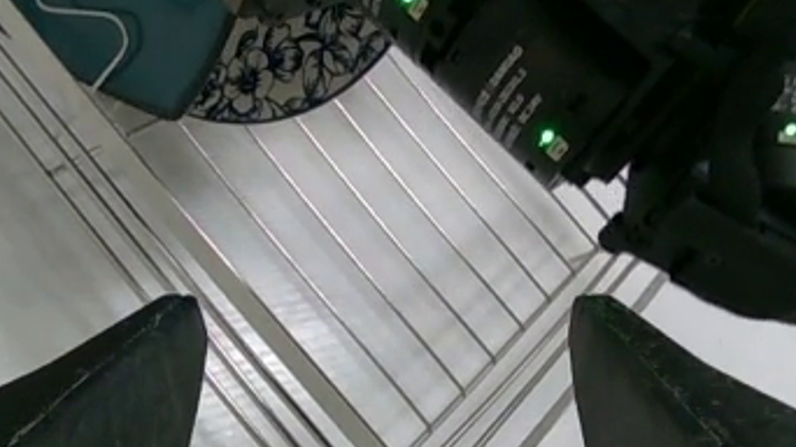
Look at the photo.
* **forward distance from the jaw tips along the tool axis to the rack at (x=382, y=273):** 19.7 centimeters.
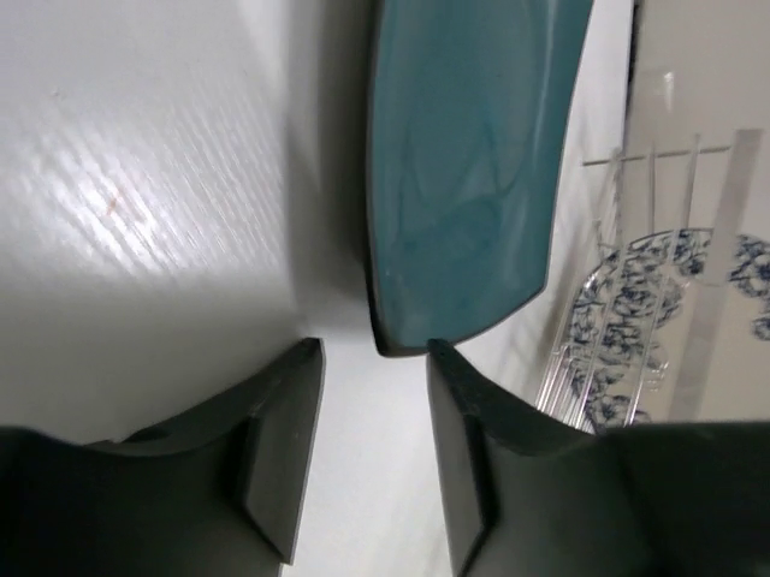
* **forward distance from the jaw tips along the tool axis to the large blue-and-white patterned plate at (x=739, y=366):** 10.6 centimeters.
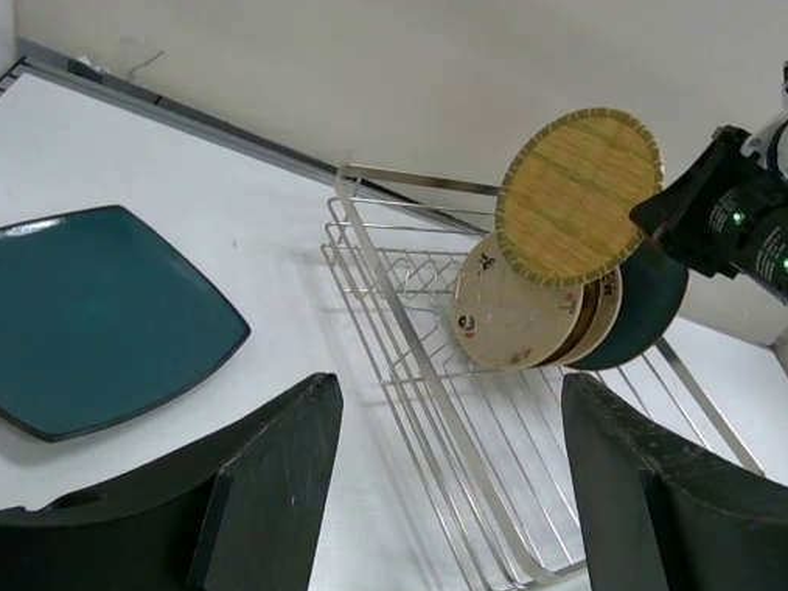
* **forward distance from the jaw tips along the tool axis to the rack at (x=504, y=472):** 15.7 centimeters.
